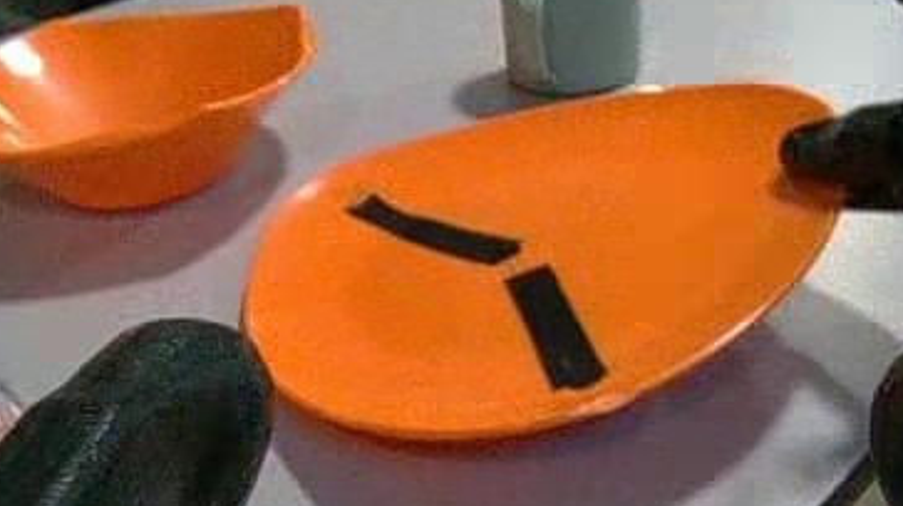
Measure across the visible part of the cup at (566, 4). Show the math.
Real size ≈ 7.1 cm
Edge pixels: (504, 4), (638, 4)
Size in the image = 638 − 504 = 134 px
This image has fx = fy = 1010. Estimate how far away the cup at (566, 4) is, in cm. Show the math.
Depth = focal length × real size ÷ size in the image = 1010 × 7.1 ÷ 134 = 53.5 cm
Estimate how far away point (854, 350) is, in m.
0.325
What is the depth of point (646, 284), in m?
0.351
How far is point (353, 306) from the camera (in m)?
0.369
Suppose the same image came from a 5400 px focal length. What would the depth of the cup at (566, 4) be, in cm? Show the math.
Depth = focal length × real size ÷ size in the image = 5400 × 7.1 ÷ 134 = 286.1 cm
